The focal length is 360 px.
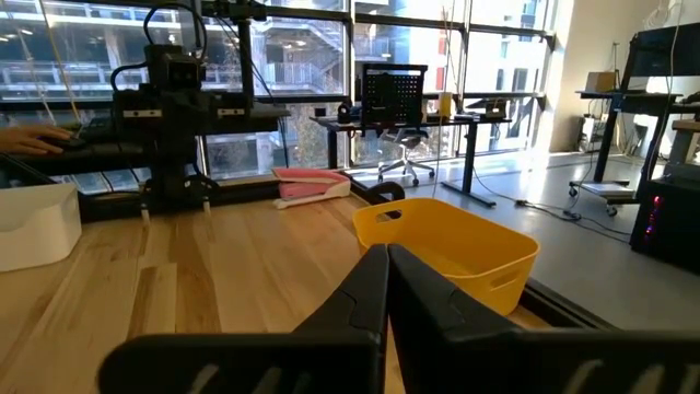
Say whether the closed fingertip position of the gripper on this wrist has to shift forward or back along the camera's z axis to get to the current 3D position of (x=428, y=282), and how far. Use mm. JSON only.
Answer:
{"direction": "back", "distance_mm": 31}

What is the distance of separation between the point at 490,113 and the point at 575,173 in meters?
2.008

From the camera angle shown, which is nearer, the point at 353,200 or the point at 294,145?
the point at 353,200

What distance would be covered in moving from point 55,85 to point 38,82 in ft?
0.309

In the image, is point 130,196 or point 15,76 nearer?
point 130,196

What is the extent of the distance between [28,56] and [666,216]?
4567 mm

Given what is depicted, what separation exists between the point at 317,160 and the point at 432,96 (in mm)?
1293

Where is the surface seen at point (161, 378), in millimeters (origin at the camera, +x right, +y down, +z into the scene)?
(-20, 19, 36)

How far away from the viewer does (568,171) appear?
4.332 m

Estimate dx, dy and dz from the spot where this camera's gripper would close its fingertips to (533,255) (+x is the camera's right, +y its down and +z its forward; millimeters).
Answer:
(168, 40, 248)

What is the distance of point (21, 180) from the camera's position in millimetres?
585

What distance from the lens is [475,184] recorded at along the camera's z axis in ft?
12.529

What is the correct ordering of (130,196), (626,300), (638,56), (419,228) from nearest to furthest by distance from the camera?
(419,228) < (130,196) < (626,300) < (638,56)

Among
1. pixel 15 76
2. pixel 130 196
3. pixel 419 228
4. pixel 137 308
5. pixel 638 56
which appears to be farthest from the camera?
pixel 638 56

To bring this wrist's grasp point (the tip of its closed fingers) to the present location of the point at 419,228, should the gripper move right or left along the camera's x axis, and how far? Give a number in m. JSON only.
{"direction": "right", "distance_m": 0.082}

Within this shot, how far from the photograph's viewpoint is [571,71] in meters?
4.452

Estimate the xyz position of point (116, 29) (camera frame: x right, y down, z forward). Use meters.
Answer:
(-1.850, -1.294, 2.697)

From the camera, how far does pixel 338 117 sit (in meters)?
2.668

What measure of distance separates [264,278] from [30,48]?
3333 mm

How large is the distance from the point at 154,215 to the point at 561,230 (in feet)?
9.346

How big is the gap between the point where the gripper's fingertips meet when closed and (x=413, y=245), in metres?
0.430

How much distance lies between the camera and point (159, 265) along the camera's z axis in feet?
1.612

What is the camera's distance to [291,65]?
3.312 meters

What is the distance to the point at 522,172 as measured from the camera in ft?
14.021

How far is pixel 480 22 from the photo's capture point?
4022mm

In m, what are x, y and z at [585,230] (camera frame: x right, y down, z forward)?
(1.769, 0.256, 2.719)
